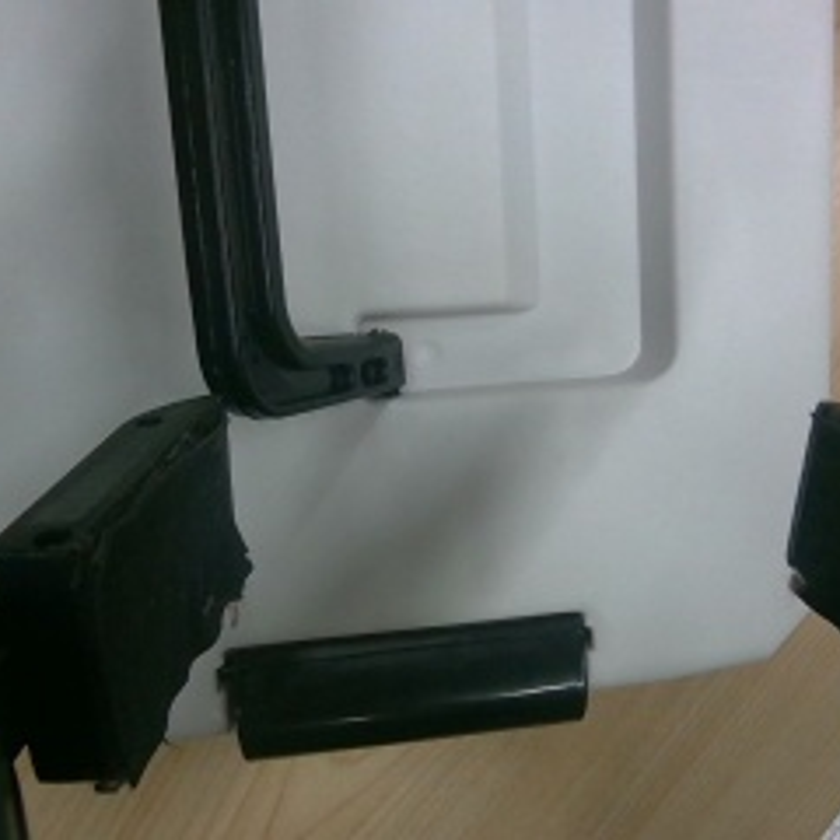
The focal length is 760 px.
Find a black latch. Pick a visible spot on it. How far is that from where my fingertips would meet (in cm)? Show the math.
Where the fingertips would meet: at (509, 471), depth ≈ 11.4 cm
Black latch: at (404, 684), depth ≈ 14.4 cm
Forward = object depth − fingertip depth = 14.4 − 11.4 = 3.0 cm
Right of the fingertips ≈ -1.7 cm
Down from the fingertips ≈ 4.2 cm
Distance = √(forward² + right² + down²) = √(3.0² + (-1.7)² + 4.2²) = 5.4 cm
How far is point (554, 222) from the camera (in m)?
0.14
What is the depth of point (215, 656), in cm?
14.2
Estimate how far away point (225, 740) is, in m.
0.17
